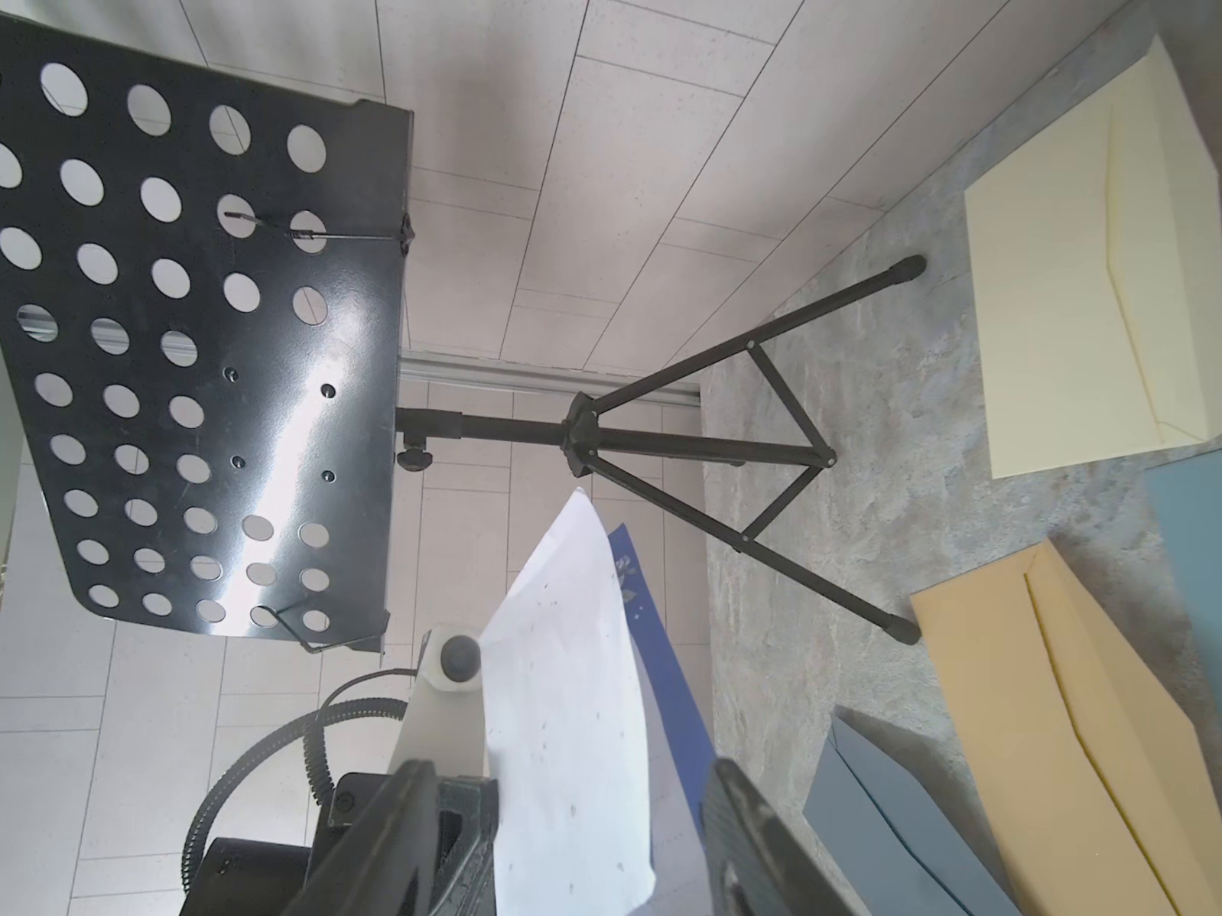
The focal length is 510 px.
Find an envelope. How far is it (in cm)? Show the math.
Position in the image: (1094, 212)
Edges: (1082, 102), (1117, 455)
Apparent size = sqrt((1117 - 1082)^2 + (455 - 102)^2) = 355 px
Real size: about 21.8 cm
Distance from the camera = focal length * real size / apparent size = 510 * 21.8 / 355 = 31.3 cm
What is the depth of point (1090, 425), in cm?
32.3
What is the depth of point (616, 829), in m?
0.14
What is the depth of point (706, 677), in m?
0.81
